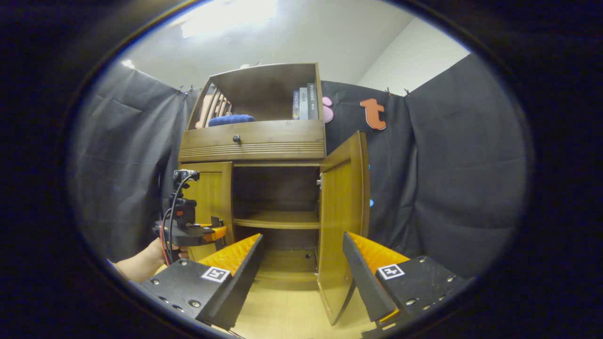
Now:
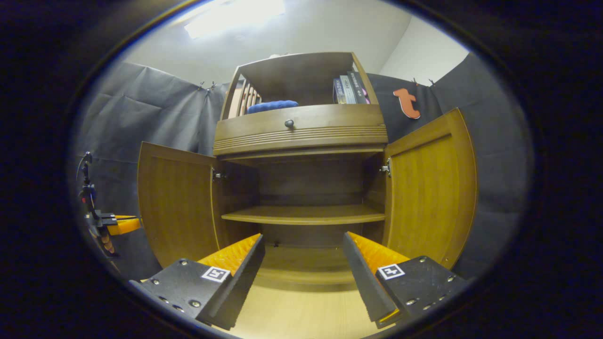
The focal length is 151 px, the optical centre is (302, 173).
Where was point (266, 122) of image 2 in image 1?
[220, 135]
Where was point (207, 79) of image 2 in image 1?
[187, 83]
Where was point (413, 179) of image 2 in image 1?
[333, 195]
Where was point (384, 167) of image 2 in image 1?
[318, 181]
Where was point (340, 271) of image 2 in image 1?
[289, 271]
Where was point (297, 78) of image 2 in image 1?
[264, 88]
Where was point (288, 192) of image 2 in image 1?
[246, 196]
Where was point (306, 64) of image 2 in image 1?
[272, 76]
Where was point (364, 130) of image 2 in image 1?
[302, 146]
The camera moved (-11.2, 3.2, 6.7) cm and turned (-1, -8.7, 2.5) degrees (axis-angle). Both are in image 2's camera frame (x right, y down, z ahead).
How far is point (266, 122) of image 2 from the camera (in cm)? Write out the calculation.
Match in image 1: (220, 135)
Lens distortion: too large to triangulate
Depth: about 42.9 cm
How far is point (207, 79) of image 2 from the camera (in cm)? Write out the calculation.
Match in image 1: (187, 83)
Lens distortion: too large to triangulate
Depth: about 89.8 cm
